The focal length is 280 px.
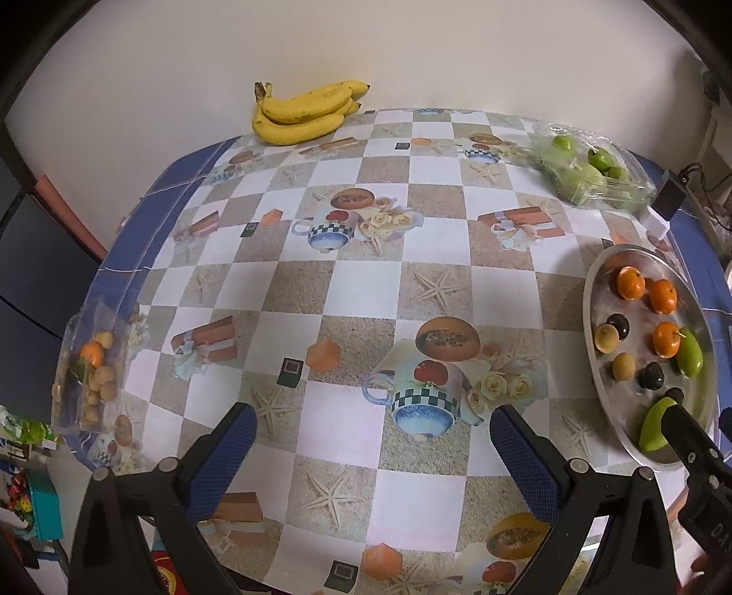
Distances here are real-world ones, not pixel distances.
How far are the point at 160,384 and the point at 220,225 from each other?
22.7 centimetres

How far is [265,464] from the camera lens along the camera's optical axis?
200 millimetres

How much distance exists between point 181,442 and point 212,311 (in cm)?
14.5

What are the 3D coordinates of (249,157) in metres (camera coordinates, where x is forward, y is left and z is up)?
(0.418, 0.222, 0.303)

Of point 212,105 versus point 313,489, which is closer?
point 313,489

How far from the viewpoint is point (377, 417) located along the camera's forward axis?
20.6cm

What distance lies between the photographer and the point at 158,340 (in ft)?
0.893

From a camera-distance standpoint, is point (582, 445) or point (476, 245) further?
point (476, 245)

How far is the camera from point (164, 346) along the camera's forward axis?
0.266 metres

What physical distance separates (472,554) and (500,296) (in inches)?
8.61

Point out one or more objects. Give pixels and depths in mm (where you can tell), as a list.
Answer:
- checked tablecloth (293,366): 234 mm
- table (357,293): 256 mm
- clear bag (94,371)

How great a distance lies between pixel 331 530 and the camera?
0.559 feet

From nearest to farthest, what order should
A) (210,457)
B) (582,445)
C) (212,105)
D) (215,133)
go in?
(210,457) < (582,445) < (212,105) < (215,133)

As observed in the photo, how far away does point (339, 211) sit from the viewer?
1.009 ft

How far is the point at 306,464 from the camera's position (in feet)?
0.646

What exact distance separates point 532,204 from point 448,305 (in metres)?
0.182

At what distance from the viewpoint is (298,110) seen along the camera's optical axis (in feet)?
1.181

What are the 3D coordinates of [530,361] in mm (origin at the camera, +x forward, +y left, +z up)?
(205, -132, -33)
